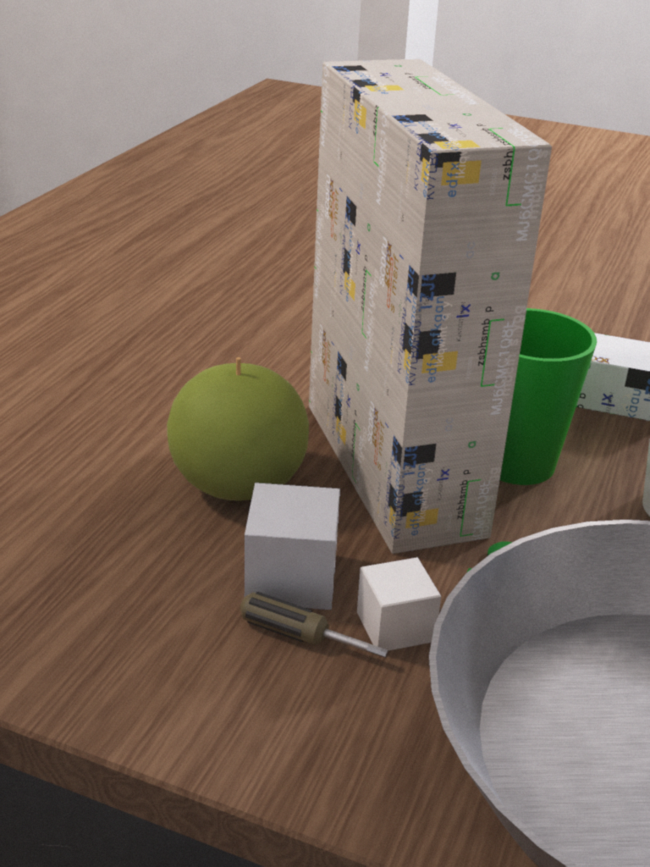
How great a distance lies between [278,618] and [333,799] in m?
0.10

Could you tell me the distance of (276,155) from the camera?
119.2 centimetres

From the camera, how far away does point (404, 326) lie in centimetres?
53.9

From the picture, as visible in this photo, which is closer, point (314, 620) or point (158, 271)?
point (314, 620)

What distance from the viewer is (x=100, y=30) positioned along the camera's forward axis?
272.4cm

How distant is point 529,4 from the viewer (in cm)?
296.0

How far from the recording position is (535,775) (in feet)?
1.54

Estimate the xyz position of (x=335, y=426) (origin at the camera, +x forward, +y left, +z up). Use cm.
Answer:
(67.8, -0.7, 0.5)

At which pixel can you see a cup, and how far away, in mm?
[545, 394], 622 mm

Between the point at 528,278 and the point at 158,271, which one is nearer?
the point at 528,278

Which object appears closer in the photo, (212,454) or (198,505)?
(212,454)

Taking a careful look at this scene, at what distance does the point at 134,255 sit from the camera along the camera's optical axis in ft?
3.09

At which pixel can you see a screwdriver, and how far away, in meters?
(295, 622), 0.532 meters

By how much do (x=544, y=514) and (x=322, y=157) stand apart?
249mm

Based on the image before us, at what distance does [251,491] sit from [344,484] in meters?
0.07

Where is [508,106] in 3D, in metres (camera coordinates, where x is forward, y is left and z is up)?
(3.102, -0.529, 0.944)

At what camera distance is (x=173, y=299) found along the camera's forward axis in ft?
2.85

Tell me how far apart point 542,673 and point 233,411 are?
21.5 centimetres

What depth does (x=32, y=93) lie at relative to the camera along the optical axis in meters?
2.76
